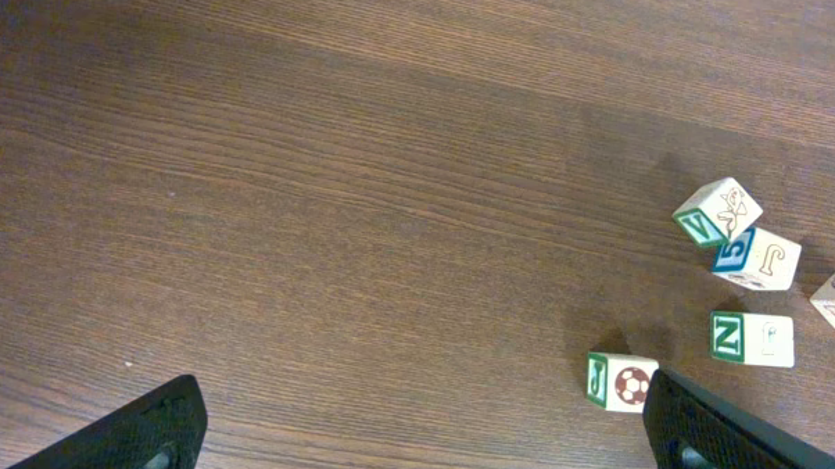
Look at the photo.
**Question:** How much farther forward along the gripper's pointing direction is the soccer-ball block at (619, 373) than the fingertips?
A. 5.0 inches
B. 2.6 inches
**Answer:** A

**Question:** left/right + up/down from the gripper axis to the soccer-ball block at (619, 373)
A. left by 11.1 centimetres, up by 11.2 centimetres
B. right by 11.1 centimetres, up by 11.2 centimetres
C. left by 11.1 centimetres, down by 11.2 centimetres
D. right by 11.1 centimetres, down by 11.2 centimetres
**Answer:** D

